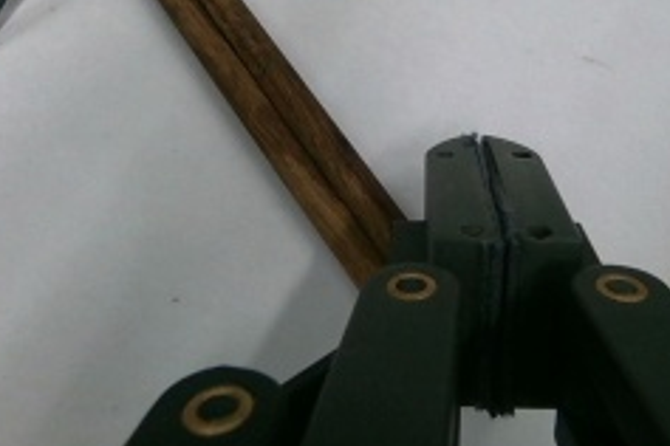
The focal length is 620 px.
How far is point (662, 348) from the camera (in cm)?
6.0
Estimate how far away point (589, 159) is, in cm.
12.9
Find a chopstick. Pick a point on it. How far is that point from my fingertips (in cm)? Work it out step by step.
Where the fingertips would meet: at (476, 189), depth ≈ 11.4 cm
Chopstick: at (236, 52), depth ≈ 12.3 cm
Forward = object depth - fingertip depth = 12.3 - 11.4 = 0.9 cm
Right of the fingertips ≈ -4.7 cm
Down from the fingertips ≈ -2.7 cm
Distance = sqrt(forward^2 + right^2 + down^2) = sqrt(0.9^2 + (-4.7)^2 + (-2.7)^2) = 5.5 cm
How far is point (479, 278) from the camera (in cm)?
7.7
